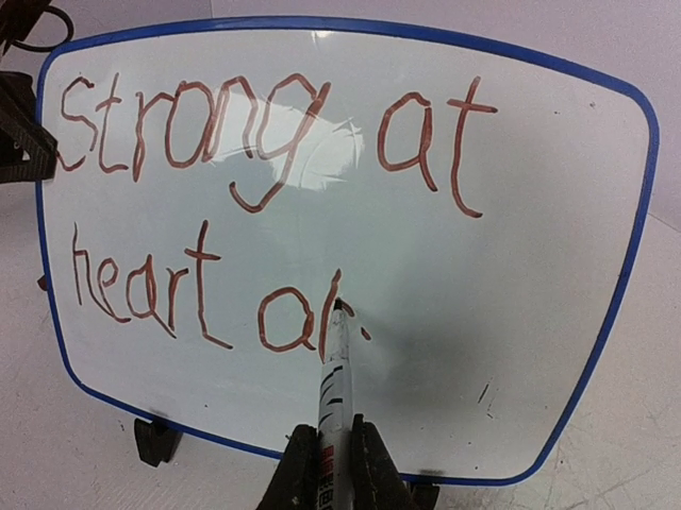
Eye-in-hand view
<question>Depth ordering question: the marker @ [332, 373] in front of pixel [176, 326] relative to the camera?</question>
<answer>Yep</answer>
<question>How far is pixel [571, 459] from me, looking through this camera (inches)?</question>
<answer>The depth is 7.5 inches.</answer>
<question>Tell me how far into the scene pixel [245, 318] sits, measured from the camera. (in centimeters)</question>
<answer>Looks like 15.6 centimeters.</answer>
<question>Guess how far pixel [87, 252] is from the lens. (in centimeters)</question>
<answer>The camera is 16.2 centimeters from pixel [87, 252].</answer>
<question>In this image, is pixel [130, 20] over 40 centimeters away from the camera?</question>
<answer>Yep</answer>
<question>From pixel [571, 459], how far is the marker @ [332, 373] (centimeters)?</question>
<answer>That's roughly 21.1 centimeters.</answer>
